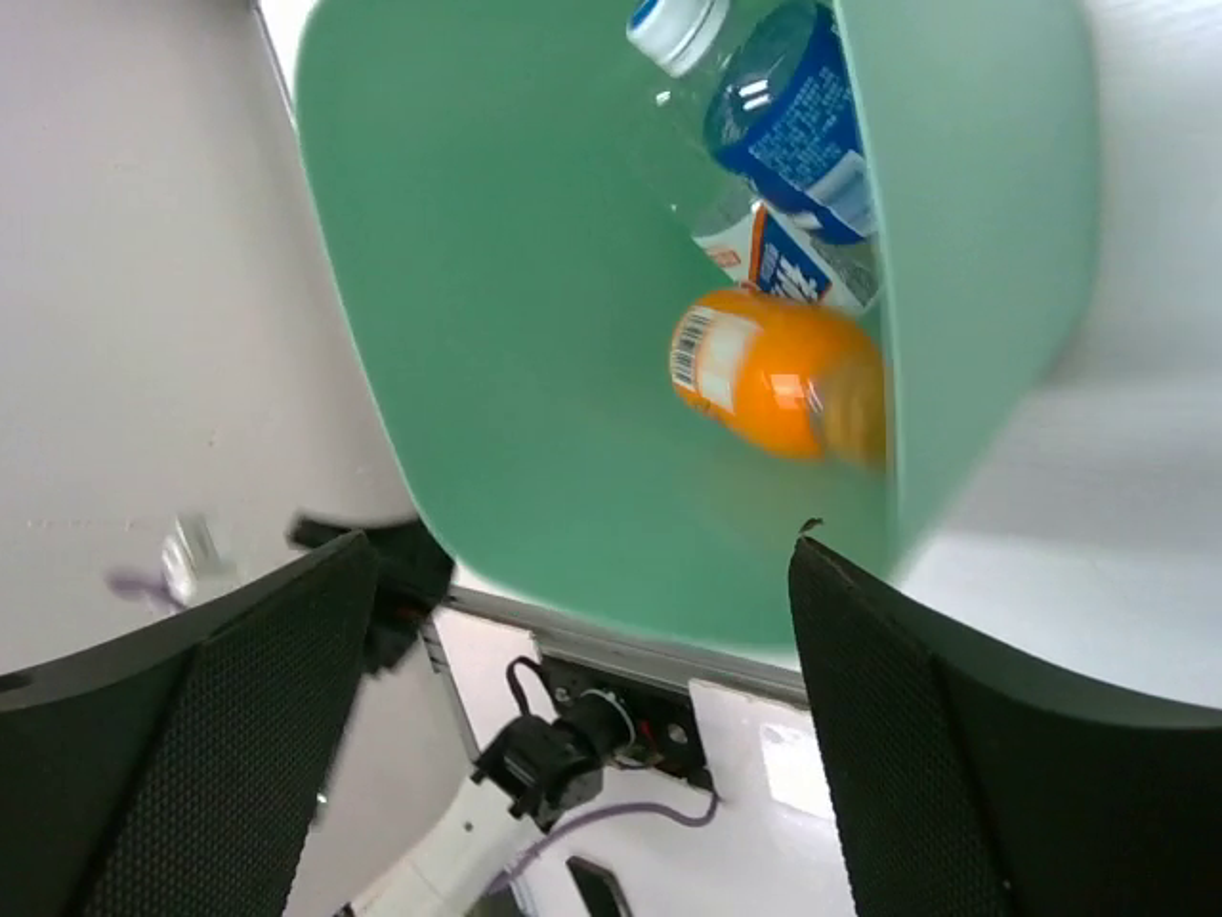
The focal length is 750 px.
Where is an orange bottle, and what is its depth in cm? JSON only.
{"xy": [783, 371], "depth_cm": 29.8}
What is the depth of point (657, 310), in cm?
36.8
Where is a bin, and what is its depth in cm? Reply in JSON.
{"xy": [516, 277], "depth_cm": 32.1}
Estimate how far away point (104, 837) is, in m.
0.073
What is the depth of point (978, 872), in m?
0.074
